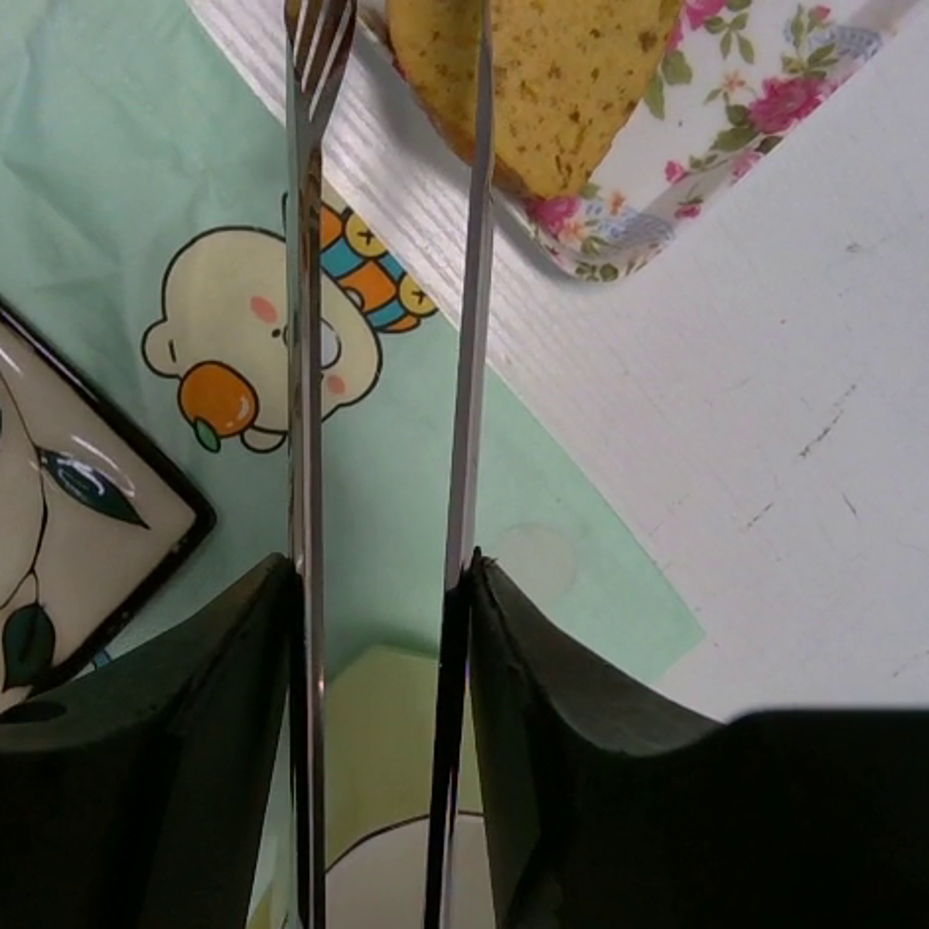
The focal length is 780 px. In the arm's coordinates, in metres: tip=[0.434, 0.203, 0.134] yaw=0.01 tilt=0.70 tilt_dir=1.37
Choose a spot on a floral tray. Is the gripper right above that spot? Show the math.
Floral tray: at (752, 68)
Going straight down, the gripper lands at: (336, 466)
Offset right in the picture ≈ 0.136 m
Offset up in the picture ≈ 0.130 m
Picture right, in the arm's axes = (cos(yaw), sin(yaw)) = (cos(0.01), sin(0.01)) = (1.000, 0.010)
Picture up, in the arm's axes = (-sin(yaw), cos(yaw)) = (-0.010, 1.000)
Move = offset right × picture right + offset up × picture up = 0.136 × (1.000, 0.010) + 0.130 × (-0.010, 1.000) = (0.135, 0.131) m
New position = tip + move = (0.434, 0.203) + (0.135, 0.131) = (0.569, 0.334) m
Distance to move = √(0.135² + 0.131²) = 0.188 m
Lined up (within 0.02 m)? 0.188 ≥ 0.02, so no
